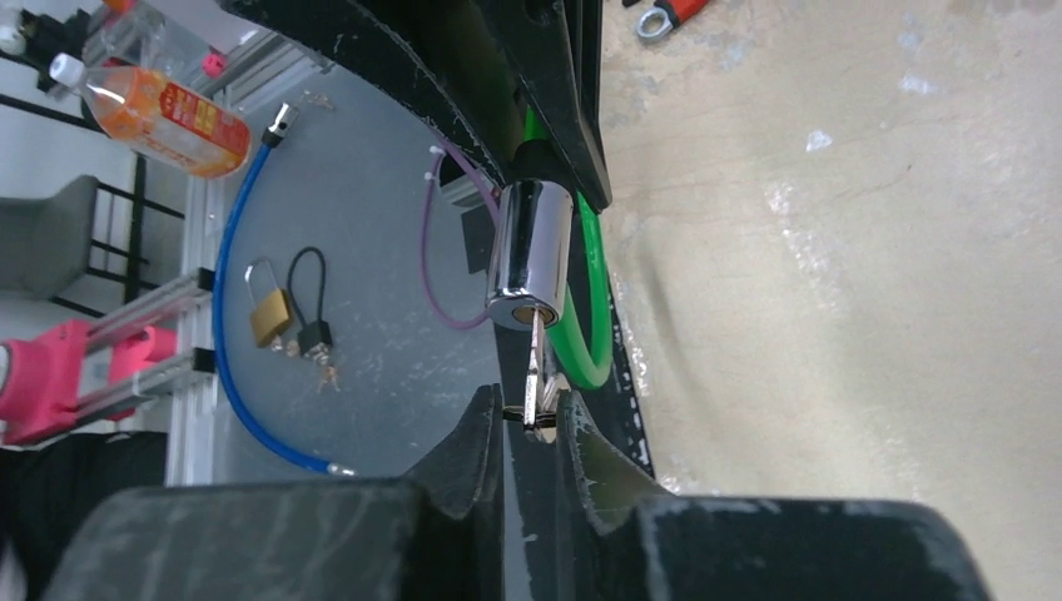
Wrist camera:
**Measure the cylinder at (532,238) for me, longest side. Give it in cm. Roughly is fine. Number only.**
4

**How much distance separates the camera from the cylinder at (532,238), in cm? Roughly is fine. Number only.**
15

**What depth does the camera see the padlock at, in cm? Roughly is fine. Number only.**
61

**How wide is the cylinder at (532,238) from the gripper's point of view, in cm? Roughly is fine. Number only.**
2

